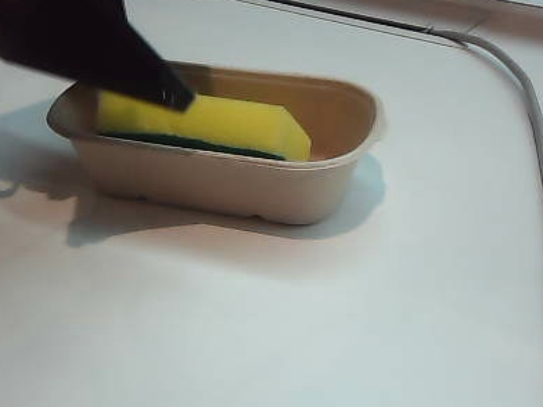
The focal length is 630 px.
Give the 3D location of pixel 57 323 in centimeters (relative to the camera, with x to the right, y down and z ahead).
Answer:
(-9.9, 5.6, 29.1)

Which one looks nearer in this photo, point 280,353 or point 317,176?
point 280,353

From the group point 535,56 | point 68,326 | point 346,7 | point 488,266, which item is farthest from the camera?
point 346,7

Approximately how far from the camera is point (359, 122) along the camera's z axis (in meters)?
0.380

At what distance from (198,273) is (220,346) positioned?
5.3cm

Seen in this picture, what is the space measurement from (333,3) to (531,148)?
333 millimetres

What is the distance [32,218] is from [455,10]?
1.606 feet

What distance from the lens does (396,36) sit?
0.603 m

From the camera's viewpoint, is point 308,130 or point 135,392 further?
point 308,130

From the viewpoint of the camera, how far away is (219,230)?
0.351m

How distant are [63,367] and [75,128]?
14.4 cm

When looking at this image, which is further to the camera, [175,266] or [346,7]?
[346,7]

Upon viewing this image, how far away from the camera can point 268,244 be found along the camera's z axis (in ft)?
1.118

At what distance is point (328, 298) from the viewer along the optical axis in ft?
0.998

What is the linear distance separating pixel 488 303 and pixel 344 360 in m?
0.081

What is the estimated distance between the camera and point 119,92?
12.27 inches

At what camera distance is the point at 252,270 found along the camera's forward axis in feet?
1.056

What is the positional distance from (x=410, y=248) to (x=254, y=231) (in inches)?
3.38

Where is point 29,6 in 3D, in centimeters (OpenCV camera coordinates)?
(-10.5, -8.5, 28.3)

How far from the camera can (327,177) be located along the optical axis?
332mm

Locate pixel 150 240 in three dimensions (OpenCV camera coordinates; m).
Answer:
(-0.066, 0.020, 0.344)

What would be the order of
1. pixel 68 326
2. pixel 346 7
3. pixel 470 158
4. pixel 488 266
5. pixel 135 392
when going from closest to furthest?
pixel 135 392 → pixel 68 326 → pixel 488 266 → pixel 470 158 → pixel 346 7

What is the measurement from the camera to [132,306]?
301mm
